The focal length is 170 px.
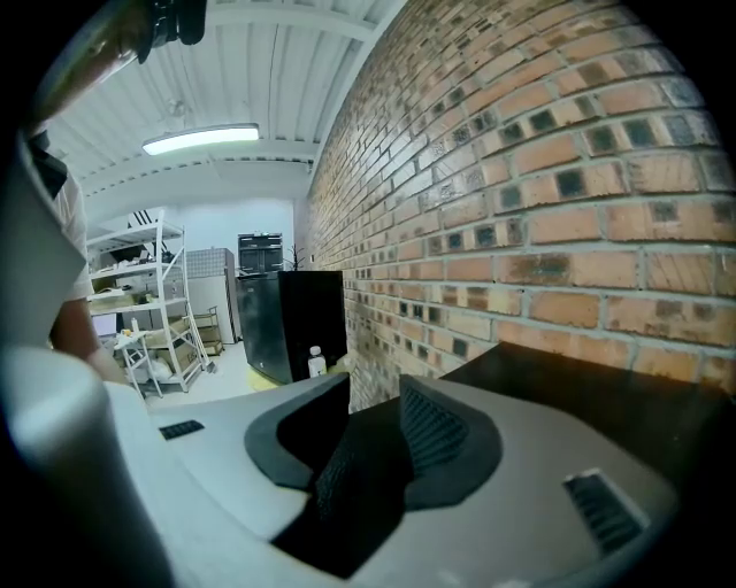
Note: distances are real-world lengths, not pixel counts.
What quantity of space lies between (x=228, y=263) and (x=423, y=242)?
359.2cm

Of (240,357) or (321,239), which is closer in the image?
(321,239)

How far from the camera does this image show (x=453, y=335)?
383 millimetres

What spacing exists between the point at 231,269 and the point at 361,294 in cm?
331.4

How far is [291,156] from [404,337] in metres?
2.585

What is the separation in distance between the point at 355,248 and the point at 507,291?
0.720 m

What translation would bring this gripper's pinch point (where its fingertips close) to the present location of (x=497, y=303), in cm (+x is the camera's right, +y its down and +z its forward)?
(24.8, -2.7, 17.7)

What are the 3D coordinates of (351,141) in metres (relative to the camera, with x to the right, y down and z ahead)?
(-0.103, -0.848, 0.809)

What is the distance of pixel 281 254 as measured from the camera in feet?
11.348

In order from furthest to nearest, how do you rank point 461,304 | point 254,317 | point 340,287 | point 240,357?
point 240,357 > point 340,287 > point 254,317 > point 461,304

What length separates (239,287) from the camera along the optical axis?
2.351ft

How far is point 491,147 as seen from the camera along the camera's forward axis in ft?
0.769

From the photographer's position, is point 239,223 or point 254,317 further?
point 239,223

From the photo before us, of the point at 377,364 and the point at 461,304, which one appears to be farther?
the point at 377,364

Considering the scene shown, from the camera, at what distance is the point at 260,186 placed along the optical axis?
205.3 cm

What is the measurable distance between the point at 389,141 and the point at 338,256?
2.516 ft

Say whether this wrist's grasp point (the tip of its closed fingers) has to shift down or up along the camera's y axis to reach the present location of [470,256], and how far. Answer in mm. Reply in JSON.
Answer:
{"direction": "up", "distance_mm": 123}

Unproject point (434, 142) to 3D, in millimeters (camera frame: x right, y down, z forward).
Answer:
(167, -381, 353)

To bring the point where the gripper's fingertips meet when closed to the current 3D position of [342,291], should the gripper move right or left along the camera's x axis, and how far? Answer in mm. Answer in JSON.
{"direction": "left", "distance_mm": 136}

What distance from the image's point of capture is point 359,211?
79.8 centimetres

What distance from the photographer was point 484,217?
286 mm

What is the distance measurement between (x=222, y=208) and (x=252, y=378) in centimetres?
373.1

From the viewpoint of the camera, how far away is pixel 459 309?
36.5cm

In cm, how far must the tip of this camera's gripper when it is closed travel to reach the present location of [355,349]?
95.9

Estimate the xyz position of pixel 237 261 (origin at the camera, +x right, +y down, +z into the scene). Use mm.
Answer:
(-2679, -587, 3005)

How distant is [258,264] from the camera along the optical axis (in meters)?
3.253

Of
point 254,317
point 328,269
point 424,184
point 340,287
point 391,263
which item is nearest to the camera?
point 424,184
